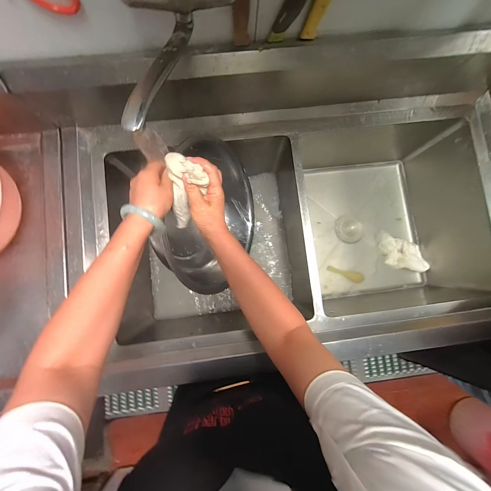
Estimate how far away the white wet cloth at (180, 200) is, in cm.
40.4
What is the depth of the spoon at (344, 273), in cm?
82.9
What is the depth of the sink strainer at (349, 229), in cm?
86.3
